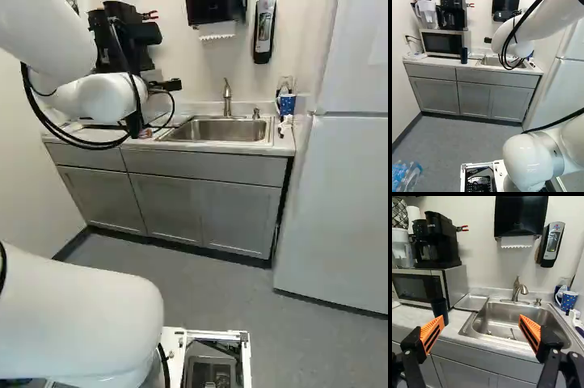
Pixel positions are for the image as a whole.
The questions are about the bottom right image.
The depth at the brush at column 582, row 331 is 53.3 cm.
The depth of the blue dotted mug at column 568, row 301 is 72.8 cm.
The shallow metal tray at column 472, row 302 is at a depth of 87.9 cm.
The distance separating the dark cup at column 440, row 309 and point column 436, row 314 is roughly 4.0 cm.
Of the microwave at column 420, row 286 and the sink at column 494, row 337, the camera is closer to the sink.
